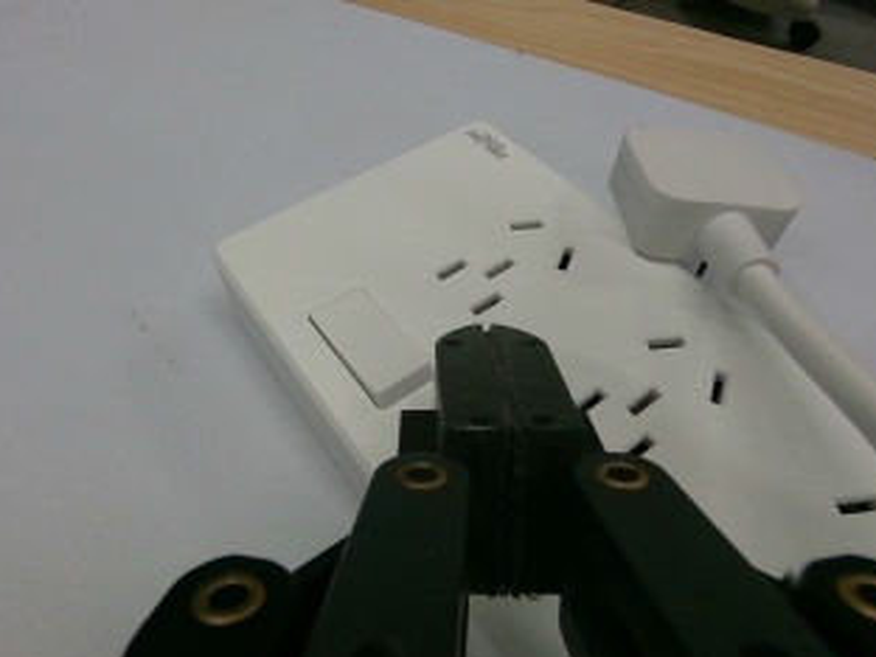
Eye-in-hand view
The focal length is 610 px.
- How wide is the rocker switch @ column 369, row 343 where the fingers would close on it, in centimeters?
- The rocker switch @ column 369, row 343: about 1.4 centimeters.
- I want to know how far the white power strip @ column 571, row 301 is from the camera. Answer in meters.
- It's roughly 0.134 meters from the lens.
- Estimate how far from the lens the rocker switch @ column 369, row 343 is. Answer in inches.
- Its depth is about 5.0 inches.
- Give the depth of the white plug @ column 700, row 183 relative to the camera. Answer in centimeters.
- Maybe 13.3 centimeters.
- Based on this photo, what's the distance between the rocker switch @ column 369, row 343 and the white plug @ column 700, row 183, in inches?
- Somewhere around 3.2 inches.
